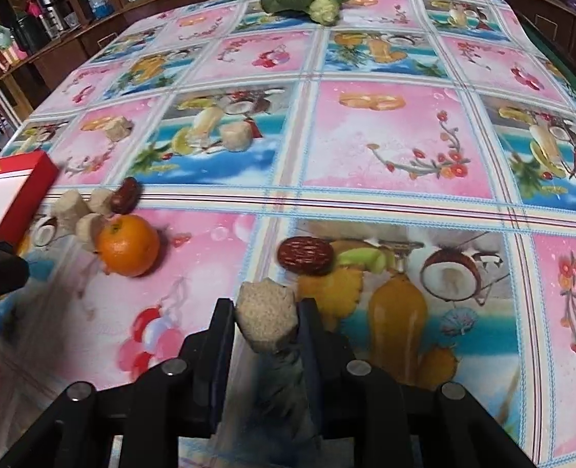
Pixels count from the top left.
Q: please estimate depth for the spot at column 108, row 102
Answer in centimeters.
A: 31.7 cm
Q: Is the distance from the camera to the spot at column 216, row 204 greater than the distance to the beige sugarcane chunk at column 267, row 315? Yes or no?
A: yes
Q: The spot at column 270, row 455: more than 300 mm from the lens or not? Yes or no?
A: no
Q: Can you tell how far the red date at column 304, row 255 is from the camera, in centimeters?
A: 14.7 cm
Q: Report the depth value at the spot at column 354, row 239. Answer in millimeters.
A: 163 mm
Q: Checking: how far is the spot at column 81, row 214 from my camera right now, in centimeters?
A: 18.7 cm
